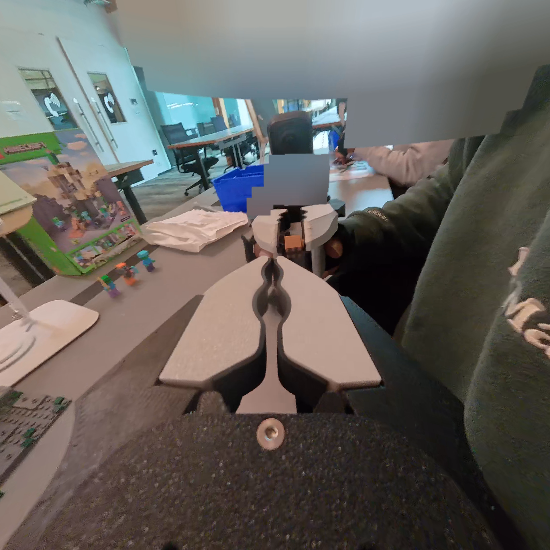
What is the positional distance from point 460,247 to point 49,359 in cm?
50.7

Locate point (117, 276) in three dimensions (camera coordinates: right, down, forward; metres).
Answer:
(-0.336, 0.003, 0.494)

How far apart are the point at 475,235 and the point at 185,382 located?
21.7 cm

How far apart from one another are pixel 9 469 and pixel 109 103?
618.7 cm

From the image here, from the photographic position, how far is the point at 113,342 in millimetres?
334

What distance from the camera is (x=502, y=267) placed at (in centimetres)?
15.0

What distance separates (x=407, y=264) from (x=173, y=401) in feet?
1.204

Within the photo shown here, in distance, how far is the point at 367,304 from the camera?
1.003 feet

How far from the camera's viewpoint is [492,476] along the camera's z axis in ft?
0.356

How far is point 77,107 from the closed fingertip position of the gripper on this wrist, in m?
5.852

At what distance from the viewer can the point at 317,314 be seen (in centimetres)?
8.6

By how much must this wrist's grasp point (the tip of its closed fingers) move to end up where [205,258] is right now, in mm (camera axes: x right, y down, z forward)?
(-150, -27, 356)

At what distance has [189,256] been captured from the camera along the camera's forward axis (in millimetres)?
522

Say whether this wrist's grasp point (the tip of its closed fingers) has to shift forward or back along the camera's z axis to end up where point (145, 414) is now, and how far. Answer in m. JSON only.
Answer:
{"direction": "back", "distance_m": 0.088}

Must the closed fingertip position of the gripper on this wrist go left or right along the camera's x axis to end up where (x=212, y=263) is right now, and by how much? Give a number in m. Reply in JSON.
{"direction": "left", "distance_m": 0.128}

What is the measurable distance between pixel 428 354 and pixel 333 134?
140.7 cm

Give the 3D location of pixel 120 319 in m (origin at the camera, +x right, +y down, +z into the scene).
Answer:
(-0.251, 0.072, 0.373)

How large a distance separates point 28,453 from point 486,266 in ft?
1.425

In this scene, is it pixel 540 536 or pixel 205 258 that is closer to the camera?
pixel 540 536

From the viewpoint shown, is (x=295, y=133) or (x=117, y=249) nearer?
(x=295, y=133)

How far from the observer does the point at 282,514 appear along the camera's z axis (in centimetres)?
3.9

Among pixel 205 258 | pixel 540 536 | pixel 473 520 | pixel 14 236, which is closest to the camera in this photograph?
pixel 473 520

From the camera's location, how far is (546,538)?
8.8 centimetres

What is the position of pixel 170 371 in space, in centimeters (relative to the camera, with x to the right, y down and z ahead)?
(-2.9, 2.7, 6.5)

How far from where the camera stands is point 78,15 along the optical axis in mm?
3843

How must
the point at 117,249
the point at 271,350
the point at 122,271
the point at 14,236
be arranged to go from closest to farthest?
the point at 271,350, the point at 122,271, the point at 117,249, the point at 14,236
